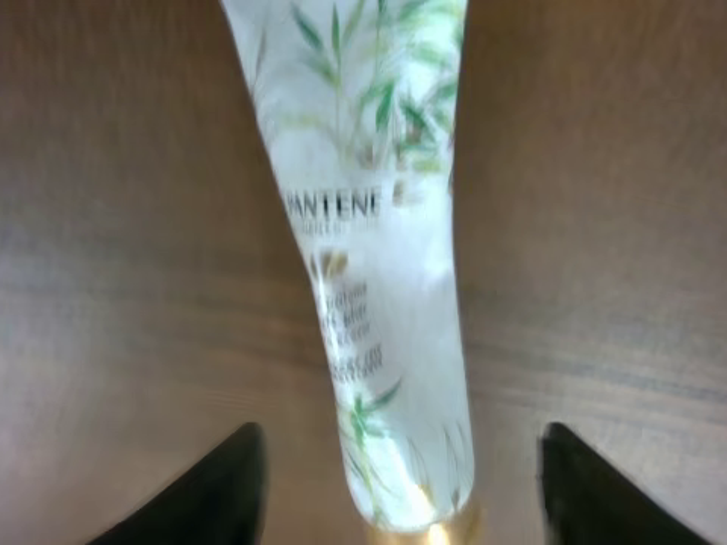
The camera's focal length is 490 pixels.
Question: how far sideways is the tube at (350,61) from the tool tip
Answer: 0.010 meters left

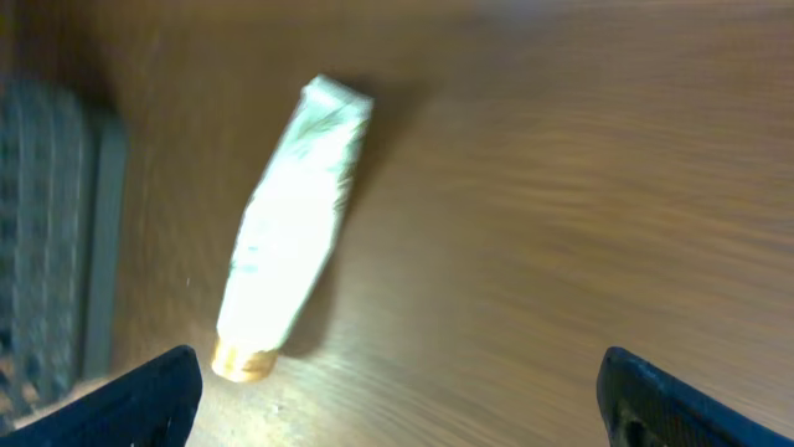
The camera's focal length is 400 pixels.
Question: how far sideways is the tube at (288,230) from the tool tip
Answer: 0.074 meters left

